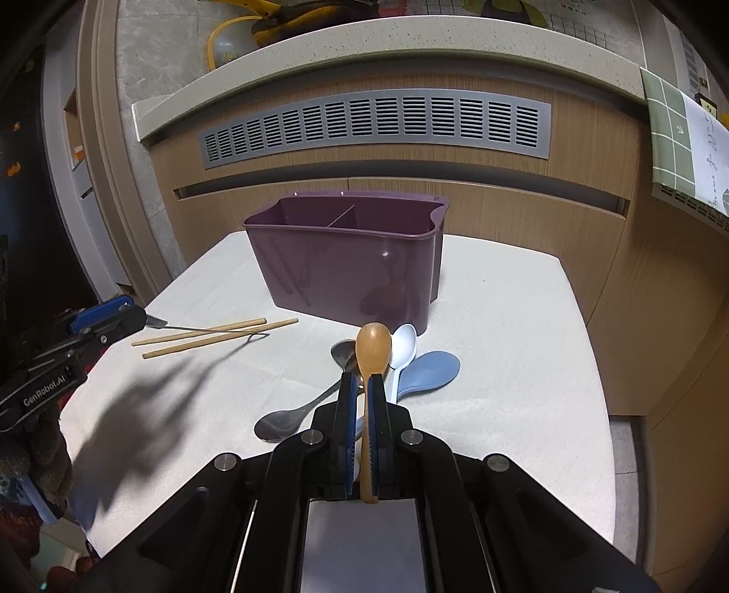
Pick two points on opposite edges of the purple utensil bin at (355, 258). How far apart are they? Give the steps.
Real size ≈ 13.3 cm
Opposite edges: (333, 319), (348, 191)
Apparent size = √((348 − 333)² + (319 − 191)²) = 129 px
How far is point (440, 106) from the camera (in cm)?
28.2
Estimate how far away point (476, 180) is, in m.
0.34
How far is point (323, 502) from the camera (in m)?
0.15
